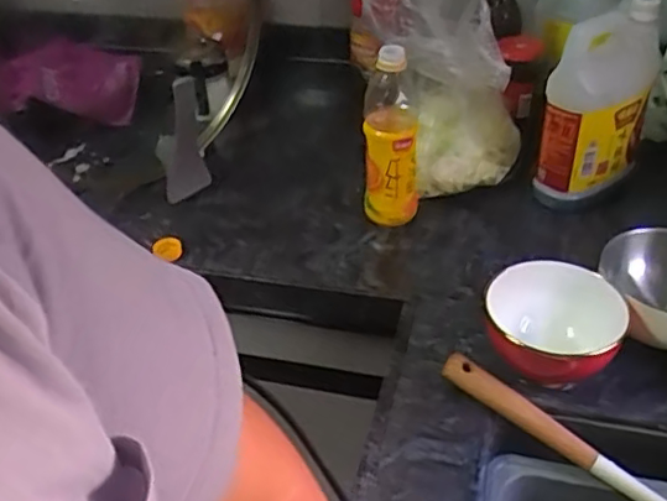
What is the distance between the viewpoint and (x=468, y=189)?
88.8 centimetres

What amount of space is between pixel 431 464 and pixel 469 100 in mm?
453

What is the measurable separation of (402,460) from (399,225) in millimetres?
339

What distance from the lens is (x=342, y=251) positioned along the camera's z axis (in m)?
0.807

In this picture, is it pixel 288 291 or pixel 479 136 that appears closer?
pixel 288 291

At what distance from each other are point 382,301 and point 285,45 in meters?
0.624

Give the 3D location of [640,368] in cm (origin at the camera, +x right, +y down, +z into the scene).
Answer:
(29.1, 11.1, 65.6)

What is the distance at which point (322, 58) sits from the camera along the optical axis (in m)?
1.266

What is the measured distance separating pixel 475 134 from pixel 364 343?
304mm

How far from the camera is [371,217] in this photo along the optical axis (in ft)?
2.779

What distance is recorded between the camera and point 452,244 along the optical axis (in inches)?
32.16

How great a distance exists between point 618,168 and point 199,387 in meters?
0.748

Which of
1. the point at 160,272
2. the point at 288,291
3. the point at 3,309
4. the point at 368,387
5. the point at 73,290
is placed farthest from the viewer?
the point at 368,387

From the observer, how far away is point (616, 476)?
57.4 centimetres

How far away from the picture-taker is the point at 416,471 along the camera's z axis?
0.564 meters

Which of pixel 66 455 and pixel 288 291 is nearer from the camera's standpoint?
pixel 66 455

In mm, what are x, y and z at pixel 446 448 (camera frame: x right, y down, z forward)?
(93, 163, 580)

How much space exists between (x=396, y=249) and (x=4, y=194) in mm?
614

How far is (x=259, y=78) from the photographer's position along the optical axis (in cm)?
116.8

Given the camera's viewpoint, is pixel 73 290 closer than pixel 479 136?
Yes

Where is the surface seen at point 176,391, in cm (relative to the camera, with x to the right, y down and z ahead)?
(-5.7, 5.1, 25.7)

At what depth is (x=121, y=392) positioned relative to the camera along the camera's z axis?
0.765ft

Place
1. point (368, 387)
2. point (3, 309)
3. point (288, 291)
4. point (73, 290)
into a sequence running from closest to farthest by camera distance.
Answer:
1. point (3, 309)
2. point (73, 290)
3. point (288, 291)
4. point (368, 387)
